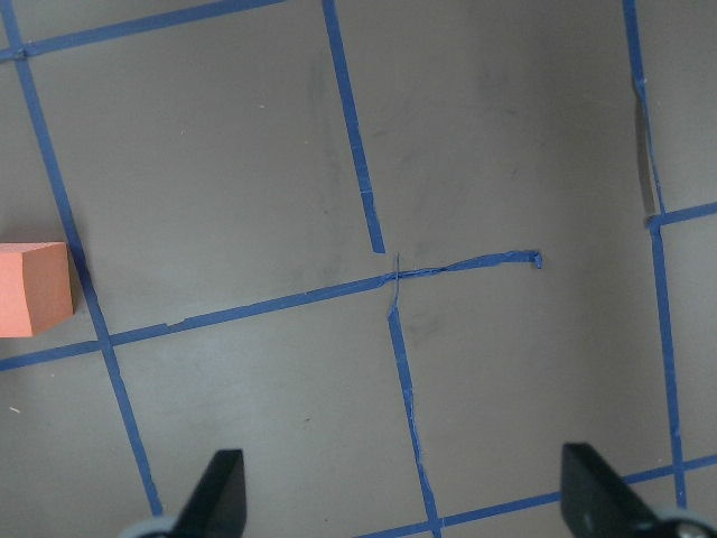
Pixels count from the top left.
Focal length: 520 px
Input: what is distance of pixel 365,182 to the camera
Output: 42.6 cm
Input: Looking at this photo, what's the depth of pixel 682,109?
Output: 42.7 cm
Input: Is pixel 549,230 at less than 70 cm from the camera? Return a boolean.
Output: true
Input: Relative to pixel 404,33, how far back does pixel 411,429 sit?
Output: 6.3 cm
